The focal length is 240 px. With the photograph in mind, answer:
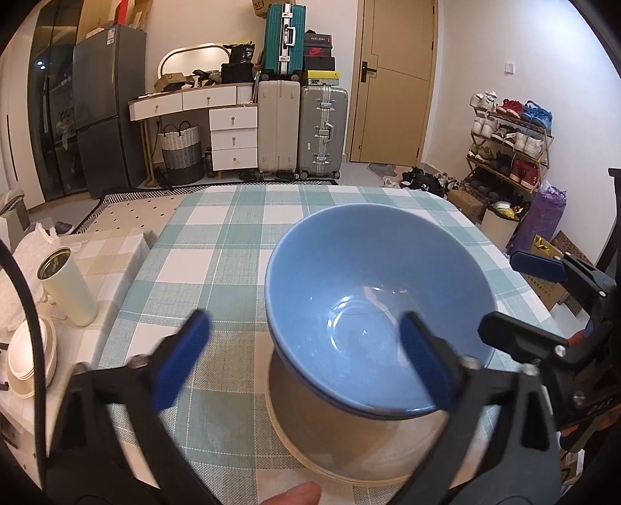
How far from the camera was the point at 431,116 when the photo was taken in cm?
218.1

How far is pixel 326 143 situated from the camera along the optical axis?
5.639ft

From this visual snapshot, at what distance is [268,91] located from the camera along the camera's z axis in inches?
55.94

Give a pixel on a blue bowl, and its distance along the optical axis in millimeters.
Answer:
(373, 307), 207 millimeters

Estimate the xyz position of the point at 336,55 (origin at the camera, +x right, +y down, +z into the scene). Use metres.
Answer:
(0.309, -1.757, 1.705)

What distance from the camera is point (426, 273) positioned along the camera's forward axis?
0.20 metres

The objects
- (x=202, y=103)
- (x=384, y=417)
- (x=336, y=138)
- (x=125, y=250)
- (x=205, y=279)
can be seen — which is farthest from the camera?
(x=336, y=138)

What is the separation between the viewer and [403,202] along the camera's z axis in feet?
1.76

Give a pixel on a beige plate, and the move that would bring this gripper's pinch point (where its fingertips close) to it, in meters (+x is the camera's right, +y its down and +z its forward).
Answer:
(349, 435), offset (0.039, 0.128, 0.018)

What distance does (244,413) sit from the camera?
166 mm

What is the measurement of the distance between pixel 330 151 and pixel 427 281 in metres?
1.74

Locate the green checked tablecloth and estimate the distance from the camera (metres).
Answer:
[217, 249], 0.356 metres

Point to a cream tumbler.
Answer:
(68, 288)

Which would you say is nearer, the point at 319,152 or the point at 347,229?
the point at 347,229

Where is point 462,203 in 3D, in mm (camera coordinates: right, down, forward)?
(1120, -274, 1387)

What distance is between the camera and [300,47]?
1307 millimetres

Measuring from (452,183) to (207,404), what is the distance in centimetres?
223.8

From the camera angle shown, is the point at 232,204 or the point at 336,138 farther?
the point at 336,138

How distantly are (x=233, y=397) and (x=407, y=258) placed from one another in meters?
0.21

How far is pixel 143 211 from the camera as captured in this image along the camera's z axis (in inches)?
51.05

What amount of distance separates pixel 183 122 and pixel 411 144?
233.3 cm
